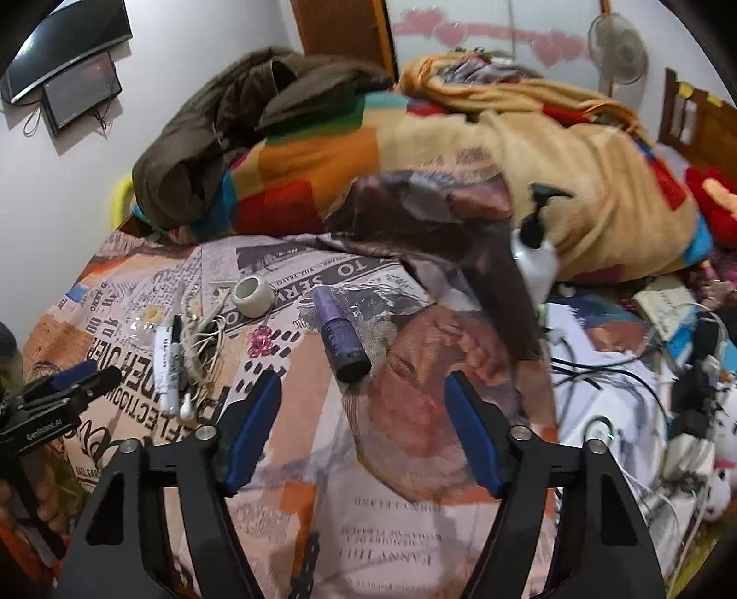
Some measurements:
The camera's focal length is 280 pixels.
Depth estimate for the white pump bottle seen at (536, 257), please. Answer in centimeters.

21.4 cm

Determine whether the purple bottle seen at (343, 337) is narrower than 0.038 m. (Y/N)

Y

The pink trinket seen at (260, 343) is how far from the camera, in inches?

9.2 in

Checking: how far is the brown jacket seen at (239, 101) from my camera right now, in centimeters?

36.6 cm

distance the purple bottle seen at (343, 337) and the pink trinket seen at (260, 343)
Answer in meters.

0.084 m

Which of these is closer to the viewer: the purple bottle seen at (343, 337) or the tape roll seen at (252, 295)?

the purple bottle

